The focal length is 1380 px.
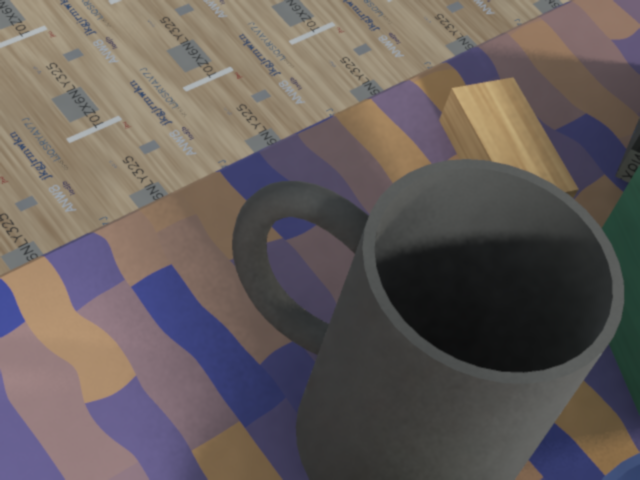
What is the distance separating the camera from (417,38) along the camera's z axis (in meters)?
1.798

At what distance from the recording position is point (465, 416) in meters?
0.338

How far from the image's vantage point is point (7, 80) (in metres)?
1.626

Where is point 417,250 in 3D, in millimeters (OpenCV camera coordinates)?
(28, 3, 389)

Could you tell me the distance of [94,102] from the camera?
1632mm

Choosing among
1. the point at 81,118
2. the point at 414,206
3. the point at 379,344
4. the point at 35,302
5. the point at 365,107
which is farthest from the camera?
the point at 81,118

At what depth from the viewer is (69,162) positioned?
61.93 inches

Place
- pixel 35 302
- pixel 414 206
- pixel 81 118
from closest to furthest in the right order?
pixel 414 206 < pixel 35 302 < pixel 81 118

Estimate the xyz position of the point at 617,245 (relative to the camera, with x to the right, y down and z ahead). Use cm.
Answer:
(9.5, 0.2, 44.1)

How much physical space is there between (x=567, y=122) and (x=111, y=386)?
203 mm

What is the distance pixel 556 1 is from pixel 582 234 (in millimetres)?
1587

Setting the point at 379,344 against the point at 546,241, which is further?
the point at 546,241

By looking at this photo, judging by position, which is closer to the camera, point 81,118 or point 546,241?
point 546,241

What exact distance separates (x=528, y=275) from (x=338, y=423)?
0.223 feet

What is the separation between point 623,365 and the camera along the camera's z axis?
445 mm

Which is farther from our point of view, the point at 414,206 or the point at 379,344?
the point at 414,206

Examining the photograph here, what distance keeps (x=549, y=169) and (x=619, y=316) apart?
13.5 cm

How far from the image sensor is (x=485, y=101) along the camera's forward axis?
48.3 centimetres

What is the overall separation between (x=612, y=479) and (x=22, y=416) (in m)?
0.171

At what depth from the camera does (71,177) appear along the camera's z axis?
61.47 inches

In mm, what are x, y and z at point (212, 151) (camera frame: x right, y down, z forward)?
(-127, -104, 1622)

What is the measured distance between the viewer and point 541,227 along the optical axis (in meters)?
0.372

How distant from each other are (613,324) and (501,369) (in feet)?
0.266
